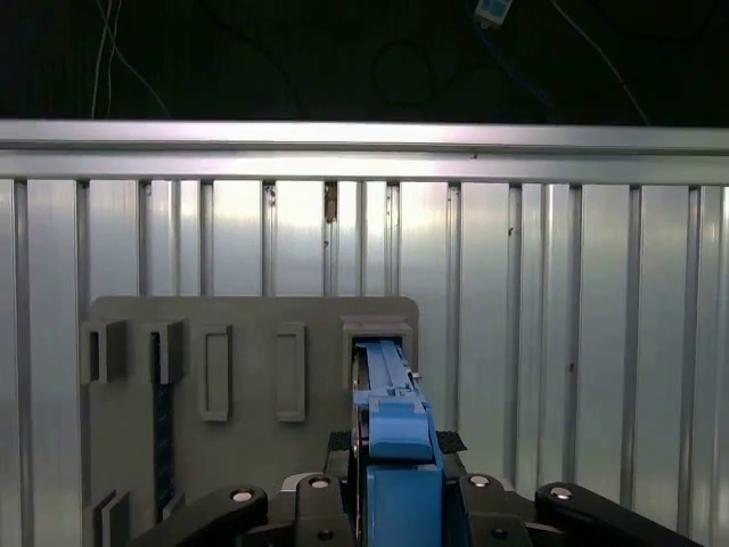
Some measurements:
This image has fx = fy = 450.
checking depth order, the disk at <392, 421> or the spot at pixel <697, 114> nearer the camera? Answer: The disk at <392, 421>, by the look of it.
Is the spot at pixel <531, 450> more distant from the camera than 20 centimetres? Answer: yep
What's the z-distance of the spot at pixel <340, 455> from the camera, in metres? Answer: Roughly 0.139 metres from the viewpoint.
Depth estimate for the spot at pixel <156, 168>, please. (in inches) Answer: About 11.4 inches from the camera.
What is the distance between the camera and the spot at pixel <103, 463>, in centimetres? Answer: It's 28.8 centimetres away.
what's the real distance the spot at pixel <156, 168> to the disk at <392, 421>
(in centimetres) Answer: Just about 24.0 centimetres.
